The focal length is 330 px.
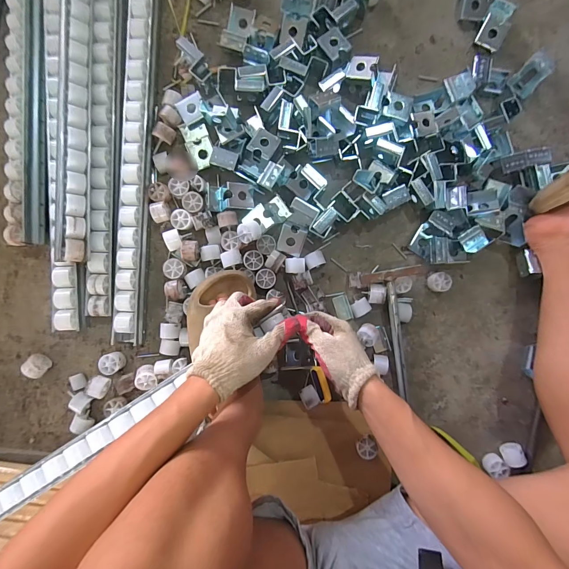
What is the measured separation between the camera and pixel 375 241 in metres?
0.594

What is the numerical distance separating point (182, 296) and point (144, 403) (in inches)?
7.09

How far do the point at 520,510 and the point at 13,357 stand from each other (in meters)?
0.762

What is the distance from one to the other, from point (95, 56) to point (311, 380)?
66.3 centimetres

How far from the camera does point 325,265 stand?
59.0cm

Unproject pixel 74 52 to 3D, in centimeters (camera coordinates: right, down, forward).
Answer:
(-33.9, -37.5, 52.6)

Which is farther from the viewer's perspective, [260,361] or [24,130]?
[24,130]

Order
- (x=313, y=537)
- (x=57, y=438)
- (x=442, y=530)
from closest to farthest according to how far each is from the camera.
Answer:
(x=442, y=530), (x=313, y=537), (x=57, y=438)

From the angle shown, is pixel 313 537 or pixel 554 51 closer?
pixel 313 537

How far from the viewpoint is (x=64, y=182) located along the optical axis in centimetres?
51.6

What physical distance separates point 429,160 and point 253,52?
0.363 metres

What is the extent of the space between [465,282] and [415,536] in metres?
0.408

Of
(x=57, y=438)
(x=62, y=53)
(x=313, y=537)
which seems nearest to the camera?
(x=313, y=537)

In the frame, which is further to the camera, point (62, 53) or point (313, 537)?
point (62, 53)

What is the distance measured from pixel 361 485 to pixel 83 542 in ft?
1.409

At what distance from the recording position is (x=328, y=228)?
1.826 ft

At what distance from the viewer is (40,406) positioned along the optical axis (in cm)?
59.3

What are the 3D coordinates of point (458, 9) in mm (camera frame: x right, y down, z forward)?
(332, -523, 594)

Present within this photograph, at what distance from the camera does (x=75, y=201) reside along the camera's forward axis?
52.1cm

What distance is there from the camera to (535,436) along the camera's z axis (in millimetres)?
577

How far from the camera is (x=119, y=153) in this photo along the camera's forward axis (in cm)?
56.5

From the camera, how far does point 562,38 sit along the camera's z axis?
0.606 meters

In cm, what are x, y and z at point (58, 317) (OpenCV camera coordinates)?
(-37.0, 5.3, 54.8)
